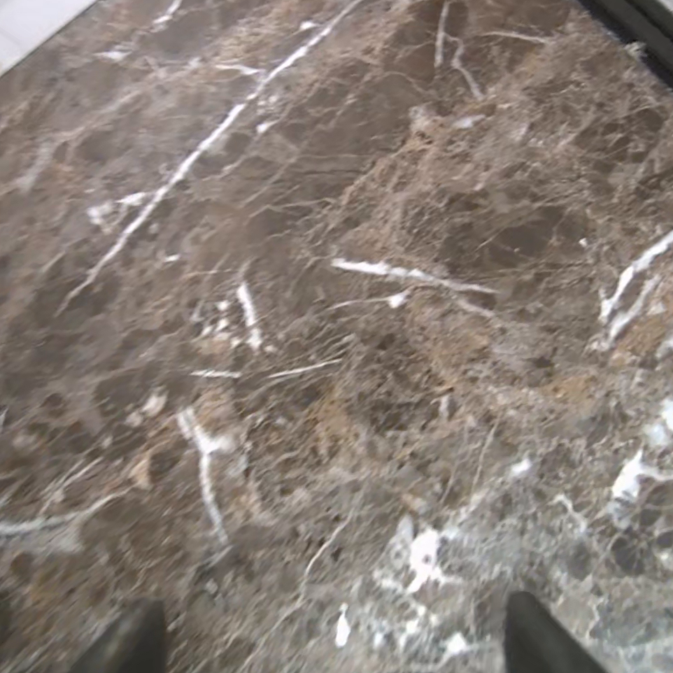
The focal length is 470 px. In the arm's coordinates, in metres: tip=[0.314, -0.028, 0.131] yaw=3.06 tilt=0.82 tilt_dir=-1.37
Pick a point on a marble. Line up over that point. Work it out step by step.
Marble: at (327, 322)
Where the gripper would land: (409, 561)
Error right in the picture ≈ -0.037 m
Error up in the picture ≈ 0.107 m
Picture right, in the arm's axes = (cos(yaw), sin(yaw)) = (cos(3.06), sin(3.06)) = (-0.997, 0.082)
Picture up, in the arm's axes = (-sin(yaw), cos(yaw)) = (-0.082, -0.997)
Move = error right × picture right + error up × picture up = -0.037 × (-0.997, 0.082) + 0.107 × (-0.082, -0.997) = (0.028, -0.110) m
Goal = tip + move = (0.314, -0.028) + (0.028, -0.110) = (0.342, -0.138) m
Distance to move = √(0.028² + (-0.110)²) = 0.114 m
Lined up before the move (within 0.02 m)? 0.114 ≥ 0.02, so no
